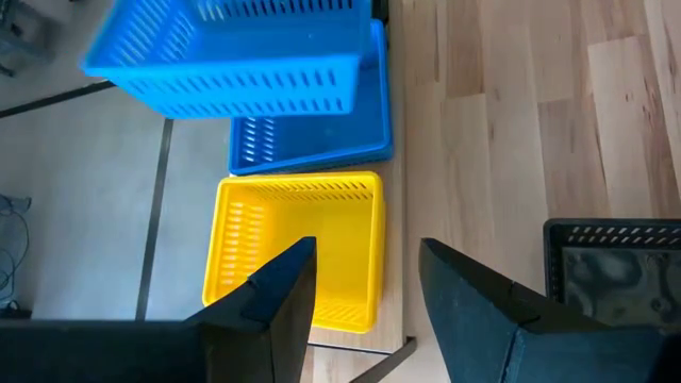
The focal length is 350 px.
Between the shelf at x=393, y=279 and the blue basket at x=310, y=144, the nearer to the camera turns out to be the shelf.
